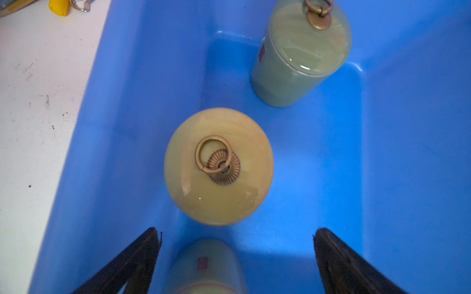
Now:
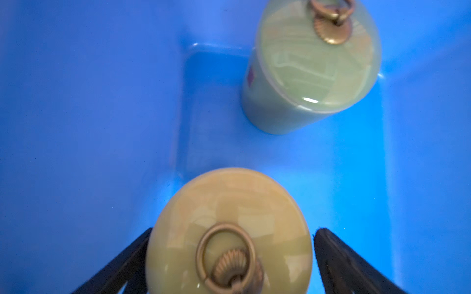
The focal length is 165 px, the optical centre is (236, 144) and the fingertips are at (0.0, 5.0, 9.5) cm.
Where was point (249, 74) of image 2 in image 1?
[260, 52]
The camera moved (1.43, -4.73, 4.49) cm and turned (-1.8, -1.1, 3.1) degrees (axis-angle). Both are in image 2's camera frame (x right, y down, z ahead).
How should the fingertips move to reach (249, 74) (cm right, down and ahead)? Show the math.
Same point in image 1: (260, 52)
Lens distortion: small, but non-square pixels can throw off triangulation
Depth ≈ 12.6 cm
Right of the camera ≈ 1.0 cm
Down from the camera ≈ -5.0 cm
From the fingertips = (right, down, depth) - fingertips = (1.0, -5.0, 12.6) - (0.0, 5.0, 9.5) = (1.0, -10.0, 3.1) cm
Between the fingers? no
